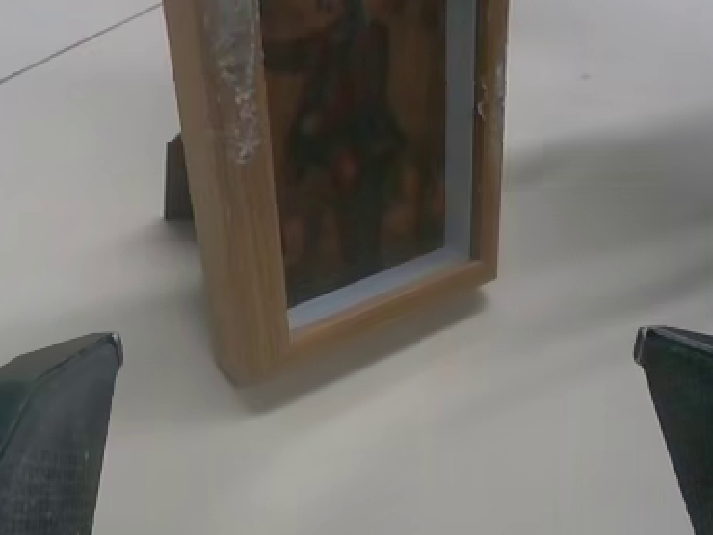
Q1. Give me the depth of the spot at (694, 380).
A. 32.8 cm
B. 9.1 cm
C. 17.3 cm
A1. B

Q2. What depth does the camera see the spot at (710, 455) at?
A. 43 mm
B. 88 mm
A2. B

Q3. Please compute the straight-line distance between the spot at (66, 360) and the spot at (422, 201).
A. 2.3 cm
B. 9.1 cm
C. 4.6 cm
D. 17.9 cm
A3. D

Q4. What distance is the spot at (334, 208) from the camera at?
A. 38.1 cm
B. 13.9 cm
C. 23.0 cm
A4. C

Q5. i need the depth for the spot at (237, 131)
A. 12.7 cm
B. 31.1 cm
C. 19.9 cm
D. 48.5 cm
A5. C

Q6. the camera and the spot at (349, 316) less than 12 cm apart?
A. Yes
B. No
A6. B

